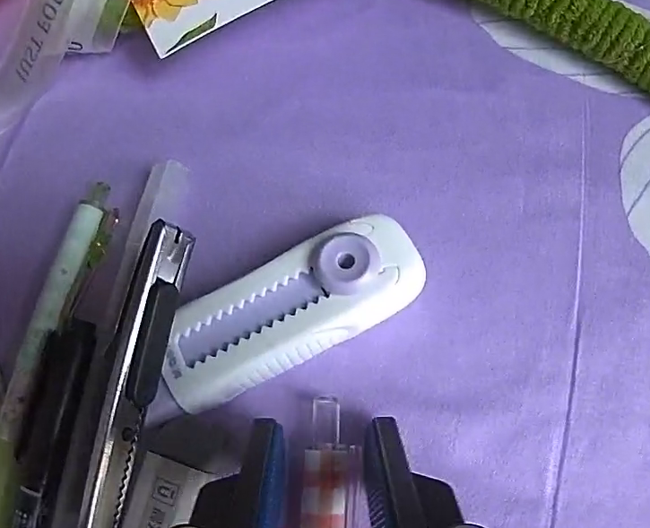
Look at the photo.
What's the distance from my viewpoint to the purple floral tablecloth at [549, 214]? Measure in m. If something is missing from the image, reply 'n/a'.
0.144
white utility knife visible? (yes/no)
yes
